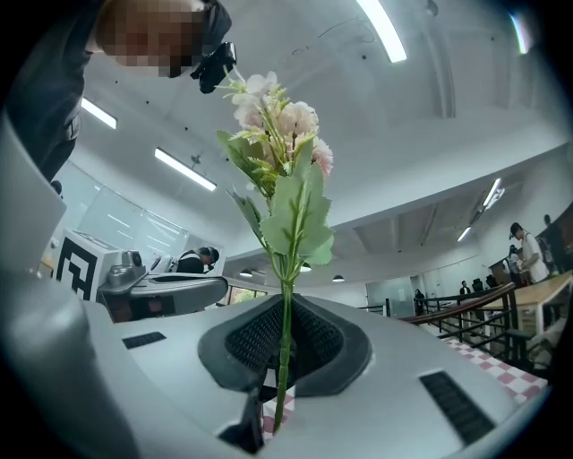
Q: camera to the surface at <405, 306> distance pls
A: From where the picture was taken, the surface at <405, 306> is about 3.910 meters away.
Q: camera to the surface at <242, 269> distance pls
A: From where the picture was taken, the surface at <242, 269> is about 5.916 meters away.
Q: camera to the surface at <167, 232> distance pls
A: From where the picture was taken, the surface at <167, 232> is about 2.666 meters away.
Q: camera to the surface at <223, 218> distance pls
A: From where the picture was taken, the surface at <223, 218> is about 3.622 meters away.
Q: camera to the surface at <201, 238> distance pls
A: From where the picture was taken, the surface at <201, 238> is about 3.142 meters away.
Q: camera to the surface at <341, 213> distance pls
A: From where the picture was taken, the surface at <341, 213> is about 1.817 meters away.
